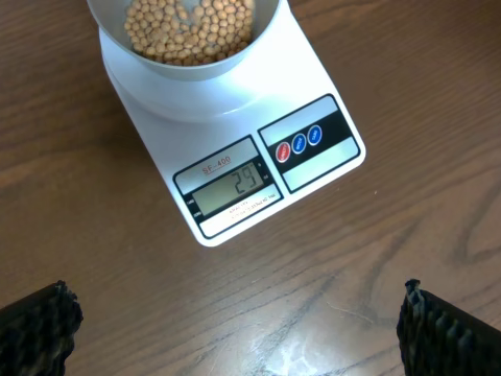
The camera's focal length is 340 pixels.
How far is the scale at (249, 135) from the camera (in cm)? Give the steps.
Real span ≈ 14.9 cm
Edge pixels: (145, 144), (314, 54)
Span in pixels = sqrt((314 - 145)^2 + (144 - 54)^2) = 191 px
Distance from the camera = focal length * real span / span in pixels = 340 * 14.9 / 191 = 26.5 cm
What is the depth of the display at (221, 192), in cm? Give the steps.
Real span ≈ 5.2 cm
Edge pixels: (197, 205), (258, 173)
Span in pixels = sqrt((258 - 197)^2 + (205 - 173)^2) = 69 px
Distance from the camera = focal length * real span / span in pixels = 340 * 5.2 / 69 = 25.6 cm
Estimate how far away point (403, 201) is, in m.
0.284
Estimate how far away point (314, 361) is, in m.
0.264
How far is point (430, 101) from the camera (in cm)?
29.7
